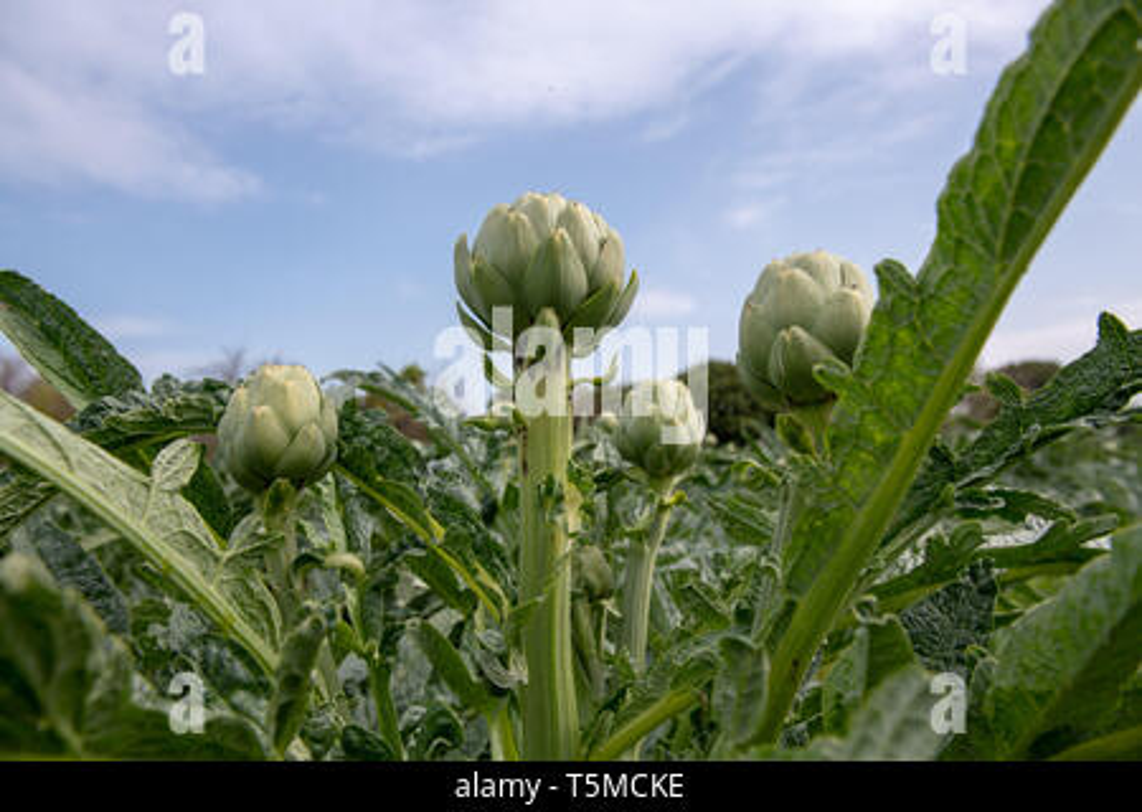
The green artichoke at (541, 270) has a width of 9.4 cm.
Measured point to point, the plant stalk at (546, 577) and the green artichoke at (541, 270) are 17.0 cm apart.
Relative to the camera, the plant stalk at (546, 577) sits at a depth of 67.3 cm.
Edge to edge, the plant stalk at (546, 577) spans 2.5 cm.
